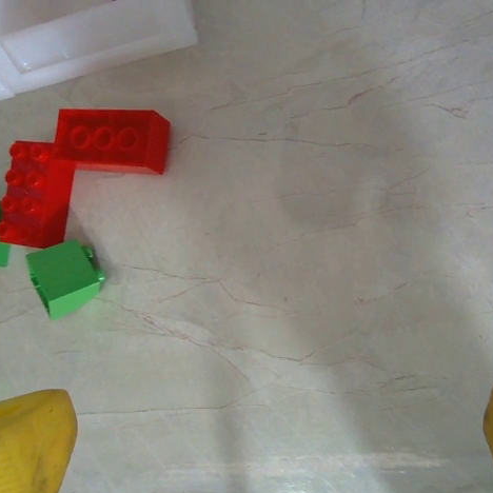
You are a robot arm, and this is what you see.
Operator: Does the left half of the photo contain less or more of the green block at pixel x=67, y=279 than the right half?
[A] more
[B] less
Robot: A
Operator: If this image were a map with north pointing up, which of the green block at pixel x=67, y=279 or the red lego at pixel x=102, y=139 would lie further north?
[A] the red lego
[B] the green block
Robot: A
